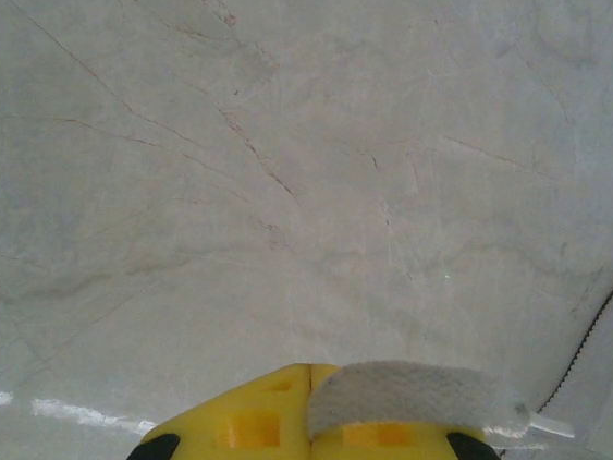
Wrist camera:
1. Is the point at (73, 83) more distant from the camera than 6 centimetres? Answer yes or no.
Yes
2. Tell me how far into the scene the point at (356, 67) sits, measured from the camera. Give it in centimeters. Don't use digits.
Sixteen centimetres
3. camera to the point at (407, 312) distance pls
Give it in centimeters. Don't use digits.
Twenty-one centimetres
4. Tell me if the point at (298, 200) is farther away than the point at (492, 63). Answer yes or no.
No
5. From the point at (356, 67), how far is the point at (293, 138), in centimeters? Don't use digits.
Four centimetres
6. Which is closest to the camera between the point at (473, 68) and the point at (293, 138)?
The point at (293, 138)
